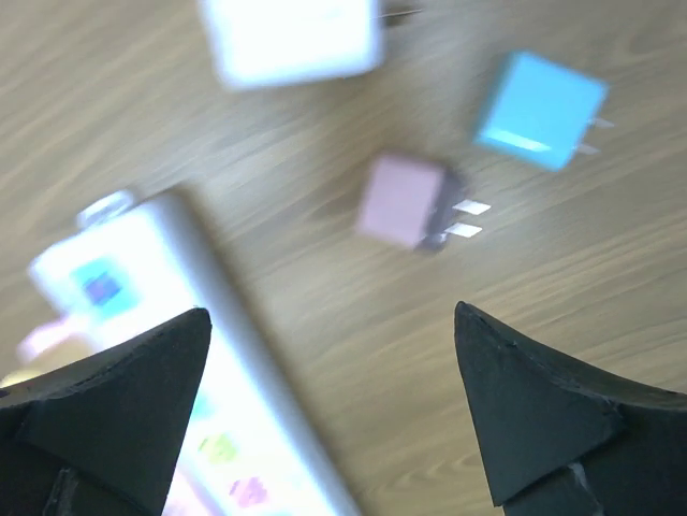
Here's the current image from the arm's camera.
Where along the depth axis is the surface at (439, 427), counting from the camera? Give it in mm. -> About 291 mm.
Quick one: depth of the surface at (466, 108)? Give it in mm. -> Around 208 mm.
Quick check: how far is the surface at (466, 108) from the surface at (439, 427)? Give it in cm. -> About 20.7 cm.
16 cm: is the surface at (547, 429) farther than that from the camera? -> no
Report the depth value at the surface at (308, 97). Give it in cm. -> The camera is 21.1 cm from the surface at (308, 97).
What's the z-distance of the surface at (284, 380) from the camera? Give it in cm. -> Its depth is about 28.3 cm.
